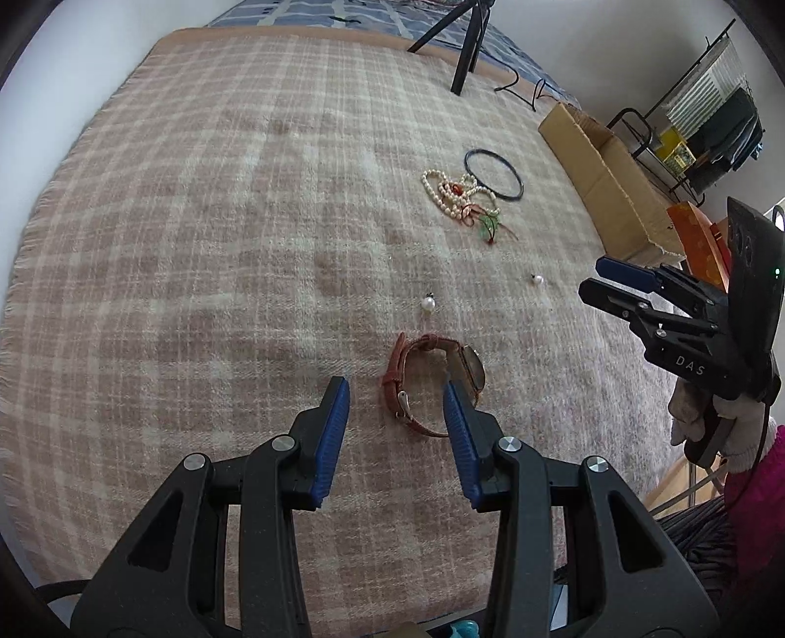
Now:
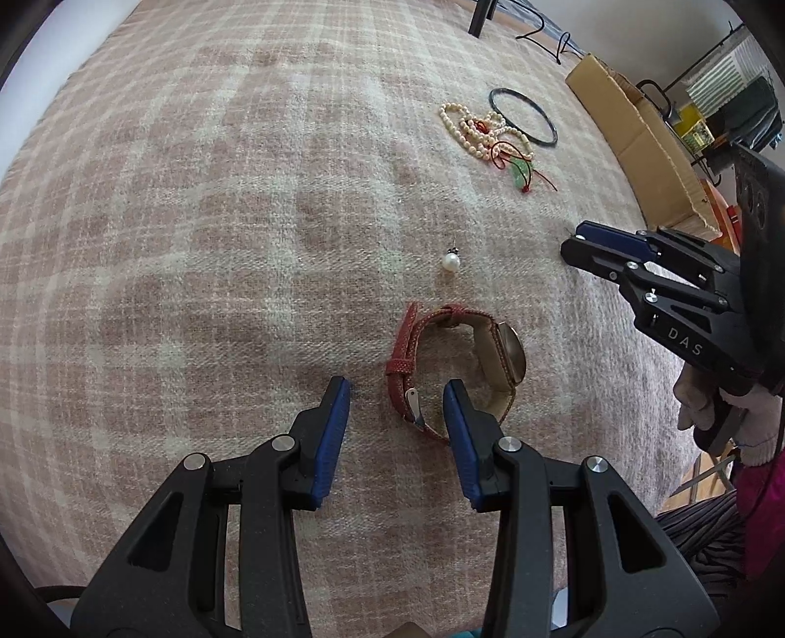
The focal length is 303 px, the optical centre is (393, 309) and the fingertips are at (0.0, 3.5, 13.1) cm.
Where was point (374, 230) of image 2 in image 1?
[371, 281]
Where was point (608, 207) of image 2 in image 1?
[568, 247]
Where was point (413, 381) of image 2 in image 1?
[402, 390]
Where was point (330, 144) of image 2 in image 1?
[337, 212]
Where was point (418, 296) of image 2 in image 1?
[404, 329]
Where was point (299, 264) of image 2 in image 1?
[318, 306]
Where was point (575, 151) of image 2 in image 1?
[540, 200]
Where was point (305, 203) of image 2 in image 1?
[320, 260]
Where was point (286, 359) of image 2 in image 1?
[309, 372]
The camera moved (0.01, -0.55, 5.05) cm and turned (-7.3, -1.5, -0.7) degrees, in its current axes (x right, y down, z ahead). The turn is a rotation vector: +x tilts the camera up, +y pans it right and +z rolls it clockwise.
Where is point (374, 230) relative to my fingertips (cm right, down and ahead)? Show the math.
In image 1: (371, 281)
Lens distortion: too large to triangulate
Estimated depth ≈ 13.4 cm
Right of the camera = (x − centre x) × depth / focal length = (374 − 393) × 13.4 / 303 = -0.8 cm
Down from the camera = (y − centre y) × depth / focal length = (230 − 309) × 13.4 / 303 = -3.5 cm
From the fingertips = (right, down, depth) − fingertips = (-0.8, -3.5, 13.4) − (0.0, 3.5, 13.1) = (-0.8, -7.0, 0.3) cm
Between the fingers? no
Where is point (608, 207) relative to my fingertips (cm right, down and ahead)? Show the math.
In image 1: (568, 247)
Lens distortion: too large to triangulate
Estimated depth ≈ 20.3 cm
Right of the camera ≈ 18.5 cm
Down from the camera ≈ -8.8 cm
From the fingertips = (right, down, depth) − fingertips = (18.5, -8.8, 20.3) − (0.0, 3.5, 13.1) = (18.5, -12.3, 7.2) cm
Between the fingers? no
